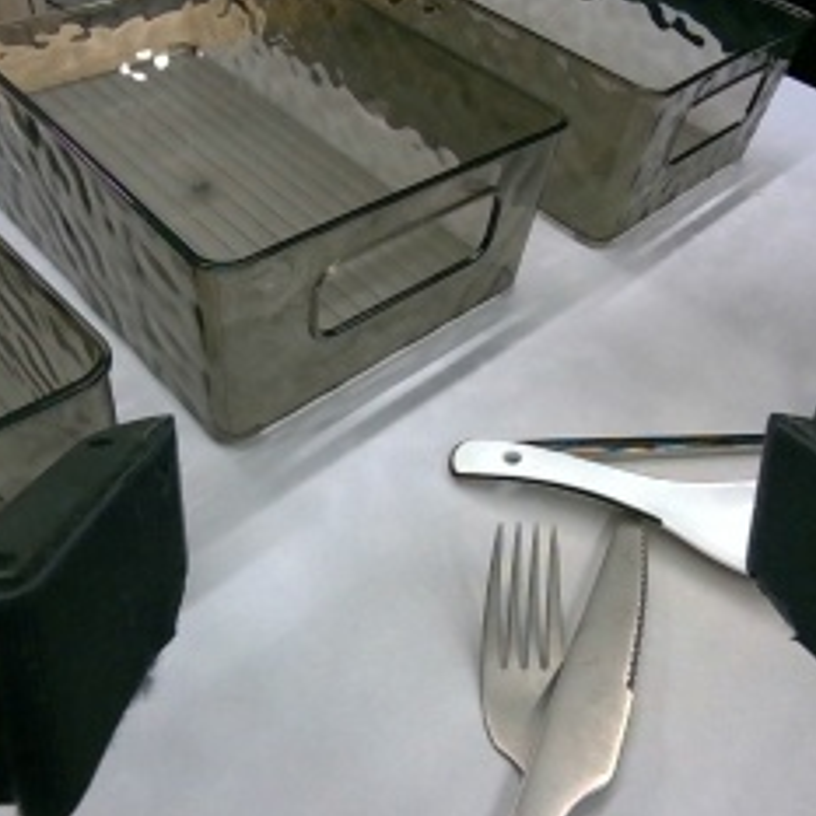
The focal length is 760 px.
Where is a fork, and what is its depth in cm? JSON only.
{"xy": [520, 621], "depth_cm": 22.4}
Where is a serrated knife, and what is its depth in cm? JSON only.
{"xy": [572, 768], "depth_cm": 19.3}
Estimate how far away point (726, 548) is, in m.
0.24
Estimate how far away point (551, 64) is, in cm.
31.7
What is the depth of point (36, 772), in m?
0.07
